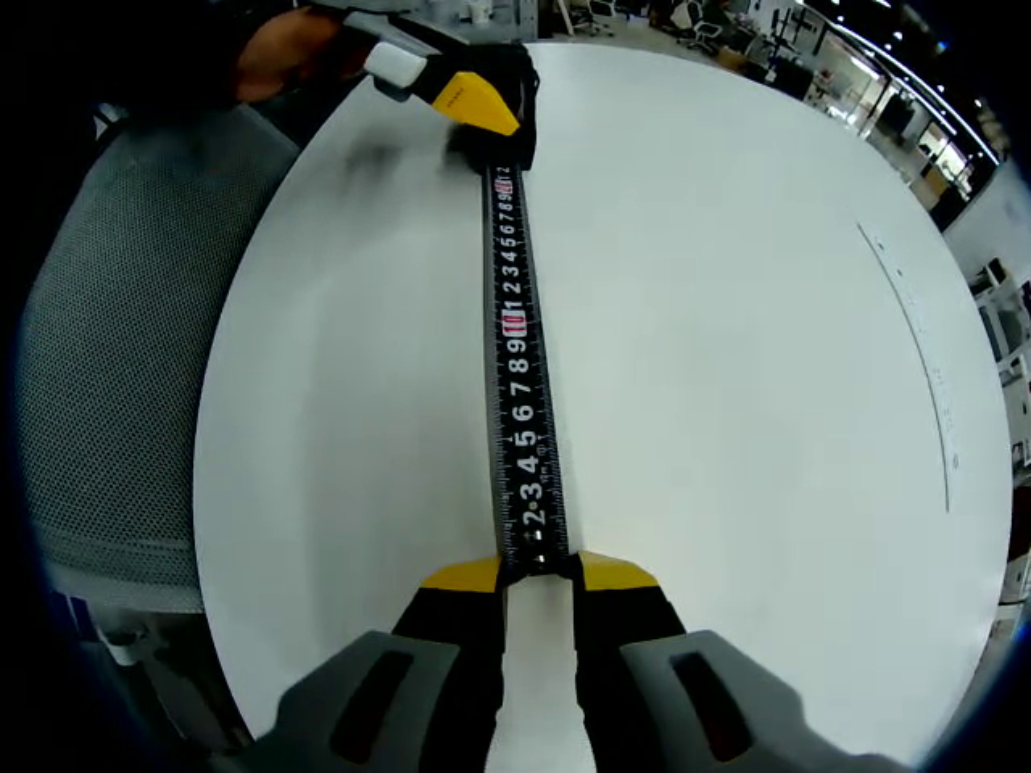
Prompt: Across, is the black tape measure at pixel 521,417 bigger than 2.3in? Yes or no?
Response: No

